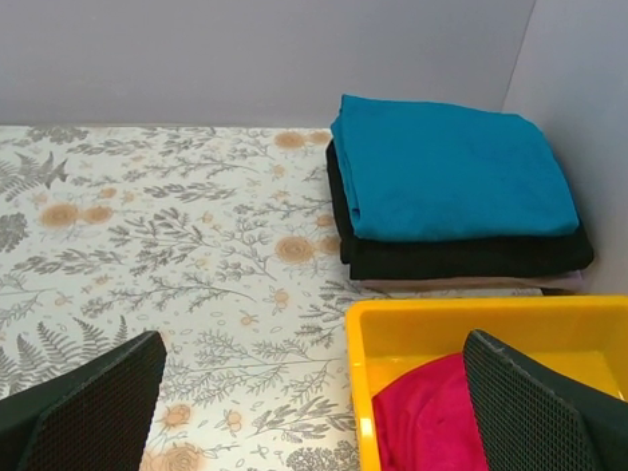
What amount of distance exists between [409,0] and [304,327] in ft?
1.380

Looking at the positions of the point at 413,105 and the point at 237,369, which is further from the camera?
the point at 413,105

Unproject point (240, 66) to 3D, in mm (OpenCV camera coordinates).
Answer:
(-95, -217, 695)

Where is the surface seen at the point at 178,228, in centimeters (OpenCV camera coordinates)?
(-14.5, -0.7, 56.8)

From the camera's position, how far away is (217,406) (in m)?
0.415

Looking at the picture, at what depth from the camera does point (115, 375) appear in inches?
4.44

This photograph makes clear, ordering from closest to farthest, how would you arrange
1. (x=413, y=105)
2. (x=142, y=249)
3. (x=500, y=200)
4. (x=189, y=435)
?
1. (x=189, y=435)
2. (x=500, y=200)
3. (x=142, y=249)
4. (x=413, y=105)

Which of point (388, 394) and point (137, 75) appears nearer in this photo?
point (388, 394)

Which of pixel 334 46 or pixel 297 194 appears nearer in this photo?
pixel 297 194

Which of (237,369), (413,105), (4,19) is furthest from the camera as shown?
(4,19)

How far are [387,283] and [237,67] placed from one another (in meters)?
0.363

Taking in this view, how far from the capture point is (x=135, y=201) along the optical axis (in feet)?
1.963

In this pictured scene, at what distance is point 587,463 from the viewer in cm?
7.9

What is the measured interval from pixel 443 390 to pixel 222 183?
1.169 feet

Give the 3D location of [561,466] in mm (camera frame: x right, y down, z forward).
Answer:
(43, 40, 87)

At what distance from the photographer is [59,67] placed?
0.689 metres

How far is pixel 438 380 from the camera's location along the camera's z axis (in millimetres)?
406

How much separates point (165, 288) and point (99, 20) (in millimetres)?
362

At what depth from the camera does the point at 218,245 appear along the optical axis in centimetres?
55.1

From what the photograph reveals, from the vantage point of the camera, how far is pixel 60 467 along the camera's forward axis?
0.088 m

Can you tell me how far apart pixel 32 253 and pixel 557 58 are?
60.3 cm

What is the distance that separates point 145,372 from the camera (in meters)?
0.131

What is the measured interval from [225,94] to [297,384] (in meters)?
0.437
